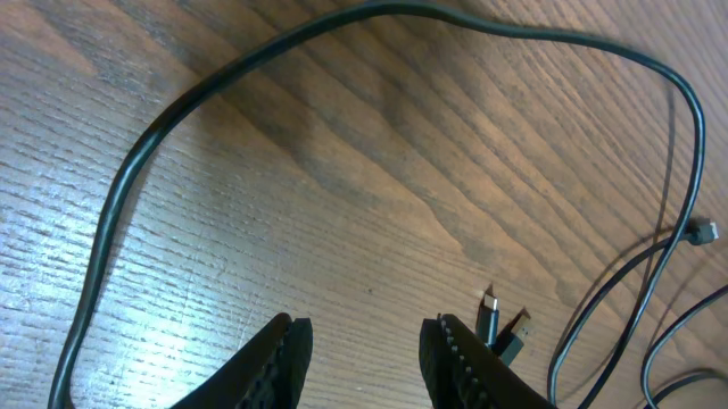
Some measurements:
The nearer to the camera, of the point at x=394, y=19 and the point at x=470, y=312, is the point at x=394, y=19.
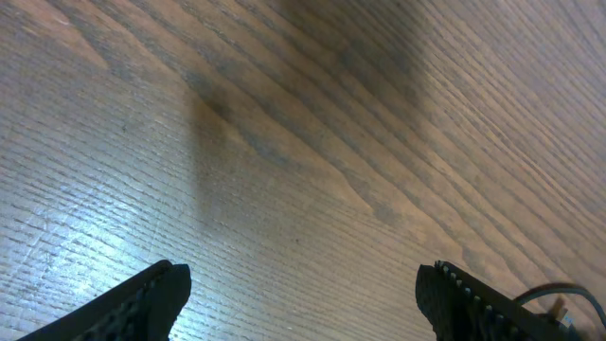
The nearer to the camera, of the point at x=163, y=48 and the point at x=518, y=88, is the point at x=163, y=48.
